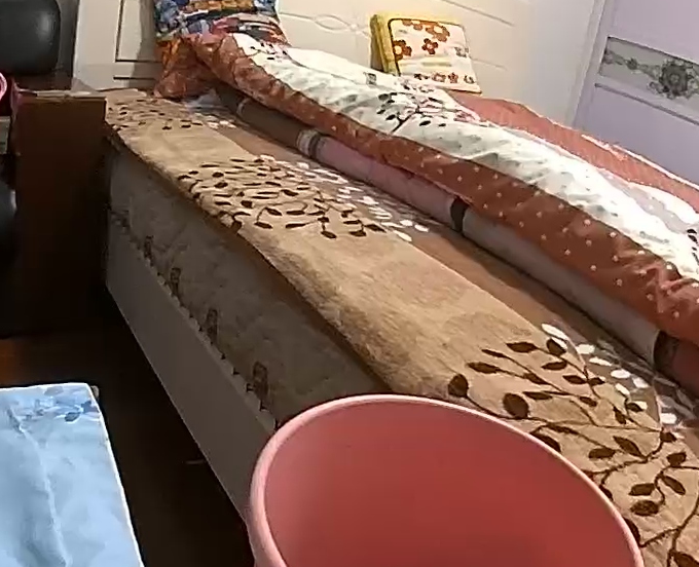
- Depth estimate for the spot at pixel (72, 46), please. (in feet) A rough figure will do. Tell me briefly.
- That's 5 ft.
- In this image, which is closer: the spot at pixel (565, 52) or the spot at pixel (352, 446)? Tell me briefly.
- The spot at pixel (352, 446) sits closer.
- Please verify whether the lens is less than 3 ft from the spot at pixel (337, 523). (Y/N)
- Y
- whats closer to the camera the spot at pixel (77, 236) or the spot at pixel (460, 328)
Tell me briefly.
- Pretty sure it's the spot at pixel (460, 328).
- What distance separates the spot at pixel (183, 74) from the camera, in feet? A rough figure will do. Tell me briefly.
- The depth is 5 ft.
